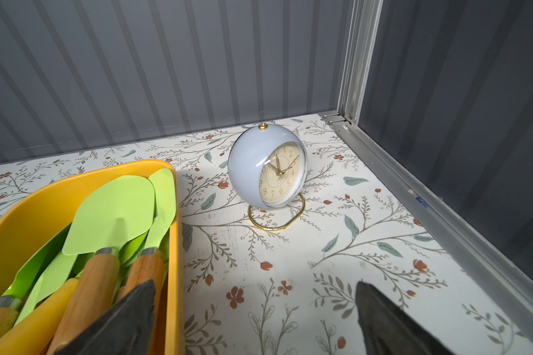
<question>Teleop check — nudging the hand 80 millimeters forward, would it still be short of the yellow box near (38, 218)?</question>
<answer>yes</answer>
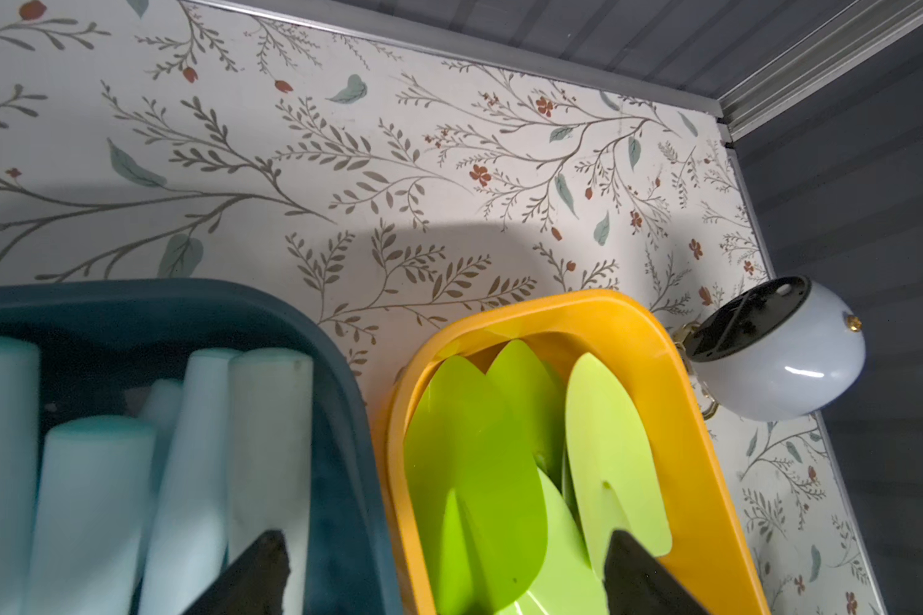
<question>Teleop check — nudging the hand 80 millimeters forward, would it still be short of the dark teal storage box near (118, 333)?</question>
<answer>no</answer>
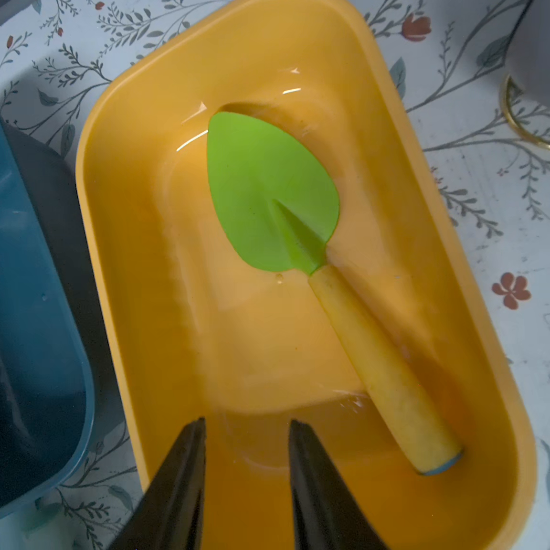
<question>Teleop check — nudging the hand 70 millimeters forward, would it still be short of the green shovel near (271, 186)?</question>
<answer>yes</answer>
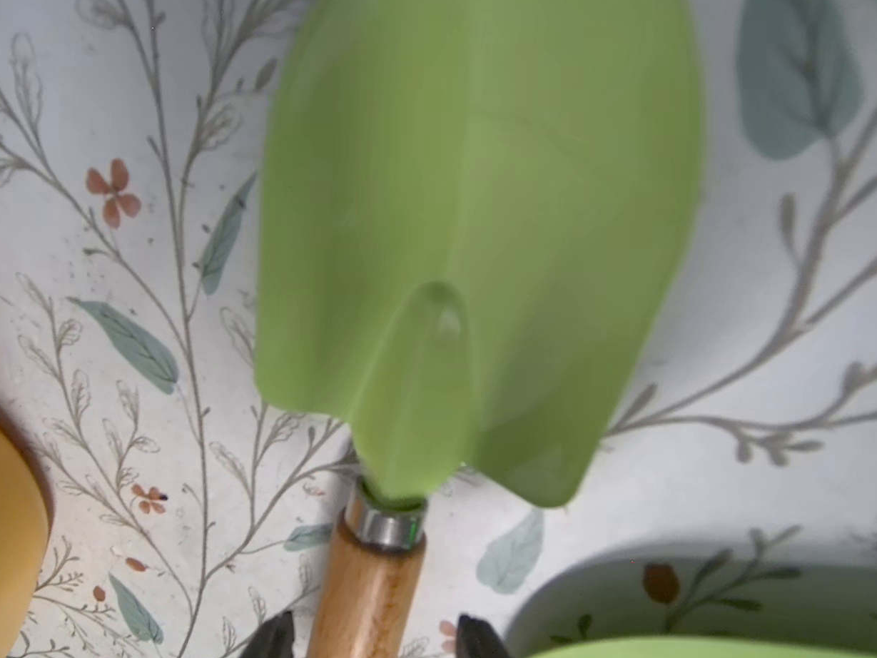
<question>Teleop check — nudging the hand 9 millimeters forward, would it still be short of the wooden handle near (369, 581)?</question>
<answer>yes</answer>
